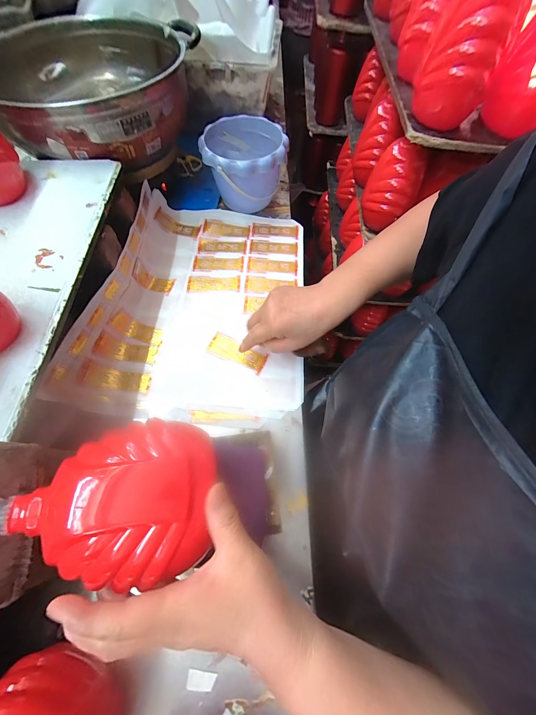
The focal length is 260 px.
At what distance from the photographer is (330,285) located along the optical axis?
333 millimetres

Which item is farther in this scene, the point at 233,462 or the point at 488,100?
the point at 488,100

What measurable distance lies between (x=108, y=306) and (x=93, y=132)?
0.808ft

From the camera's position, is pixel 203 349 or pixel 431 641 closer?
pixel 431 641

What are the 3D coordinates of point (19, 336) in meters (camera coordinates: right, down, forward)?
(-0.263, -0.022, 0.277)

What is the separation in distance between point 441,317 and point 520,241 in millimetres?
64

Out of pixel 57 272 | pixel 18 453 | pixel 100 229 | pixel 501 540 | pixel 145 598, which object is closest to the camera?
pixel 501 540

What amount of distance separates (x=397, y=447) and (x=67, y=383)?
1.306 feet

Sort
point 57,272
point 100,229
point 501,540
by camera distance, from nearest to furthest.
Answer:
point 501,540
point 57,272
point 100,229

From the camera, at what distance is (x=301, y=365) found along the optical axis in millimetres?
402

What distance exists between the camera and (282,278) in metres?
0.48

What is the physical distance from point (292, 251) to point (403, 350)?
1.190 feet

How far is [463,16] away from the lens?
27.5 cm

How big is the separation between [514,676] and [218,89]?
94.1cm

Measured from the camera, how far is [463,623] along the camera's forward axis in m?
0.17

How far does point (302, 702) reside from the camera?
181 mm

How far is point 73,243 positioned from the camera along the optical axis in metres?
0.33

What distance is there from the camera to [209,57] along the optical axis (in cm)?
56.7

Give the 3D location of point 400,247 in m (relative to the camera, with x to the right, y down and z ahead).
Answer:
(0.165, -0.137, 0.326)

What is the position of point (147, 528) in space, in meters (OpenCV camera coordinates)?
(-0.091, 0.128, 0.196)

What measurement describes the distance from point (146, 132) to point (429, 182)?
46.9 centimetres

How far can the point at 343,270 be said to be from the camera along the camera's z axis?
0.34m
